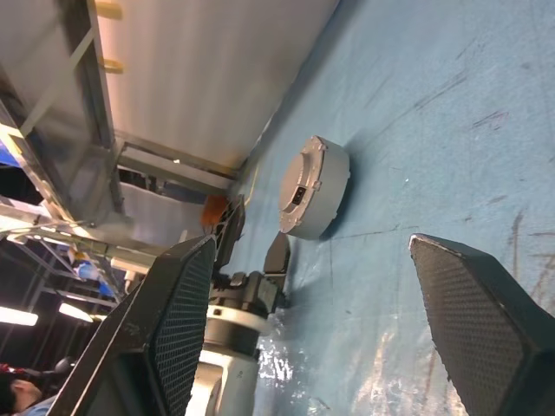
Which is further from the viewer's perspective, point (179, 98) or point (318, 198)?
point (179, 98)

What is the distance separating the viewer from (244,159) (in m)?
1.00

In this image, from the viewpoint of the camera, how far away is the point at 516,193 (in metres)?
0.15

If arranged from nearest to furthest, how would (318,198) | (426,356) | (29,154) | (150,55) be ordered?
(426,356) < (318,198) < (29,154) < (150,55)

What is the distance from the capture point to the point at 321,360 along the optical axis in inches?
10.08

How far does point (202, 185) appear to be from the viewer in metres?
1.08

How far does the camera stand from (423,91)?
23.5cm

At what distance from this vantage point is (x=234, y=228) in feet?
1.05

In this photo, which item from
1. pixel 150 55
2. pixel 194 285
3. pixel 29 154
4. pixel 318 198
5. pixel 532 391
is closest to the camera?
pixel 532 391

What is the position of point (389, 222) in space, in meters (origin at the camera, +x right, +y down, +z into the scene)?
(0.078, 0.009, 0.228)

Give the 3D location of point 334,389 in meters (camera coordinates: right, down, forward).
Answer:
(0.041, 0.122, 0.231)

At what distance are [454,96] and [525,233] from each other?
0.10 metres

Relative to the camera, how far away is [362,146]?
30.1cm

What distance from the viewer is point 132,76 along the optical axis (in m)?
0.79

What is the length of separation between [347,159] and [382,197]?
0.06 m

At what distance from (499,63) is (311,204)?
0.15 m

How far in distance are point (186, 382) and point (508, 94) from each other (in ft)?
0.61

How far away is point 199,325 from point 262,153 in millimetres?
721

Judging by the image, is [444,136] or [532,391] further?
[444,136]

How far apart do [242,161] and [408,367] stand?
0.87 meters

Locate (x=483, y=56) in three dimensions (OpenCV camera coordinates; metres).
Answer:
(0.118, -0.086, 0.190)

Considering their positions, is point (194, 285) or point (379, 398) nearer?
point (194, 285)

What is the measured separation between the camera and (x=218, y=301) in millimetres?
304
